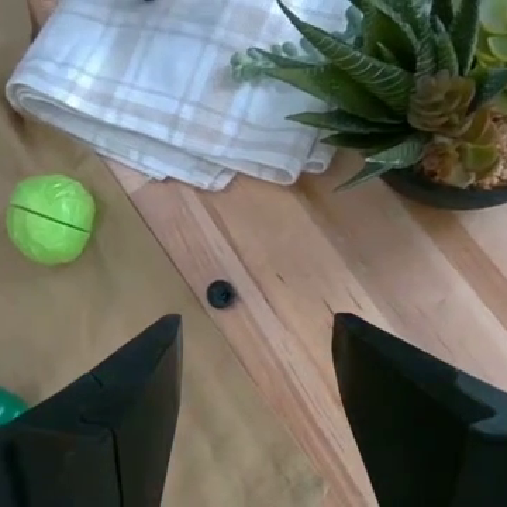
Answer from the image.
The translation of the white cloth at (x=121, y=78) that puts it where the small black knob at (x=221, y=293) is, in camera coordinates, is 0.06 m right, 0.13 m down and 0.03 m back.
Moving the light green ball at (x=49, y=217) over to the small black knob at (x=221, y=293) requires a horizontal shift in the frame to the right.
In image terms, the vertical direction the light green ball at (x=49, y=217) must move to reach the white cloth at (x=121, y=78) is up.
